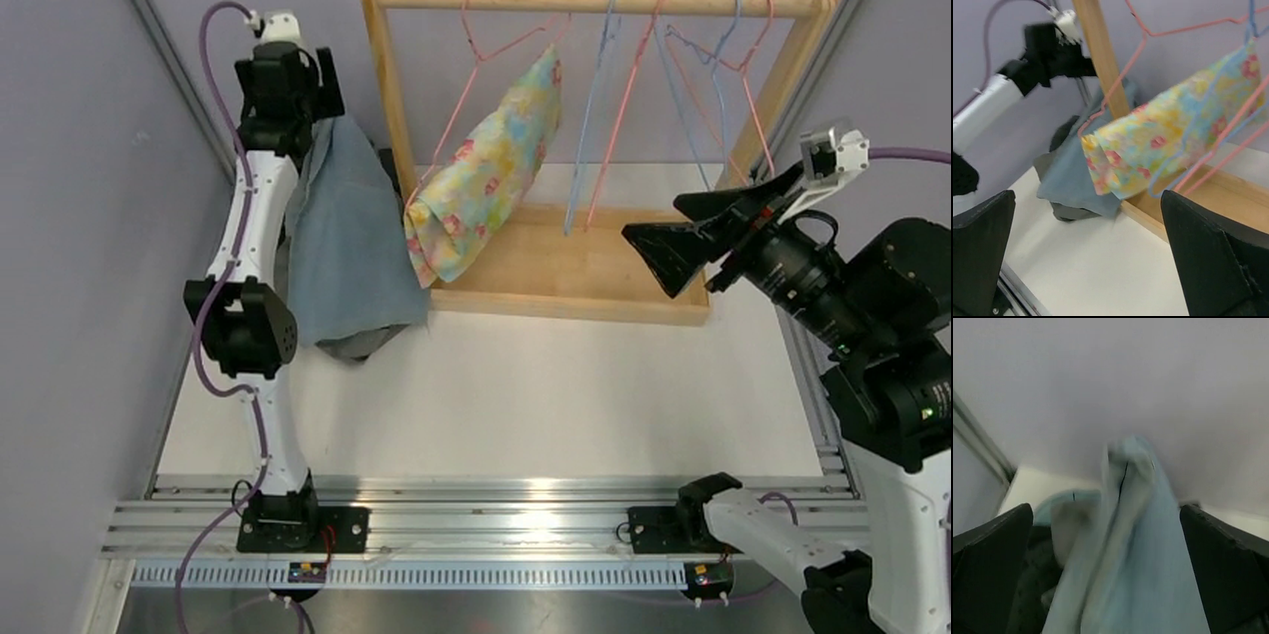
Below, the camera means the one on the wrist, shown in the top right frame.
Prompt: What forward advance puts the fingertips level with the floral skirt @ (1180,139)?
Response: About 27.9 centimeters

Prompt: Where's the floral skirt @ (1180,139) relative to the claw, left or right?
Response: Right

